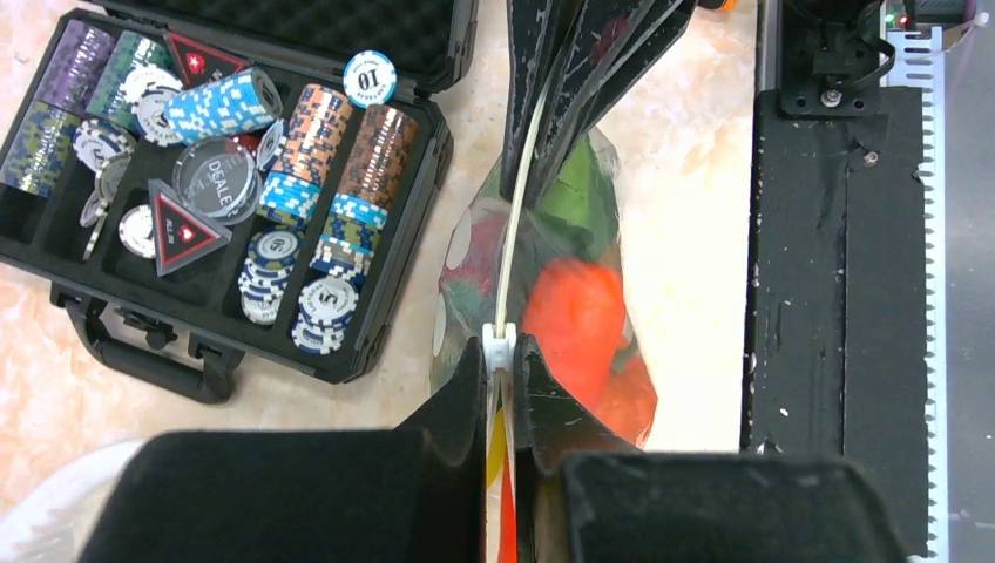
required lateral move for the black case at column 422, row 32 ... left
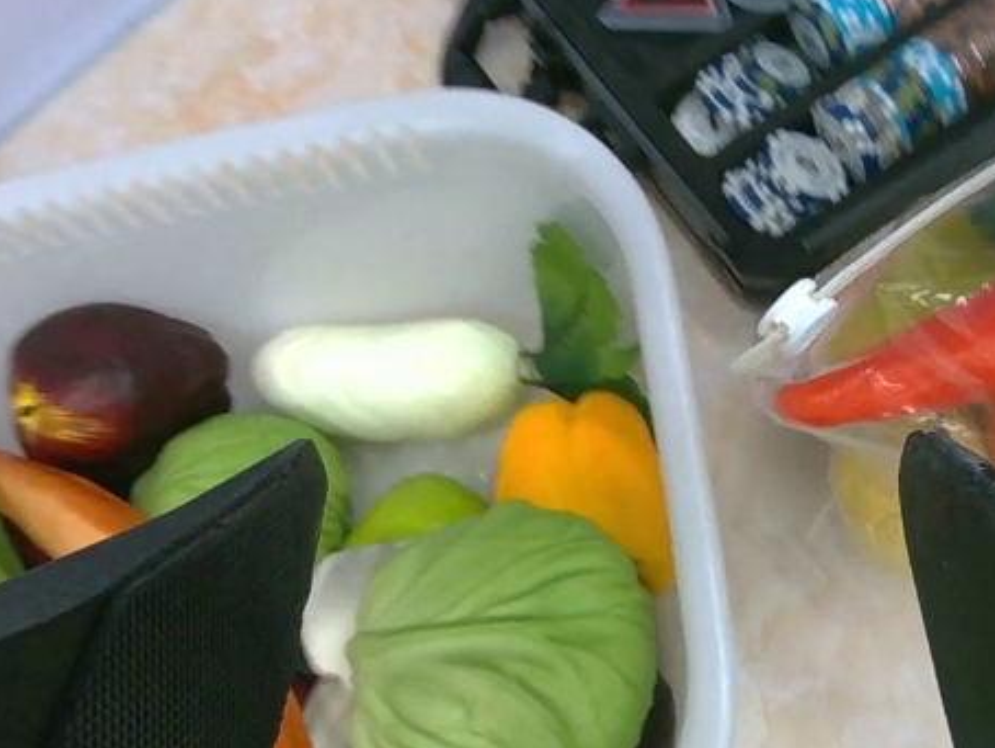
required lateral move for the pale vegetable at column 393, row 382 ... left
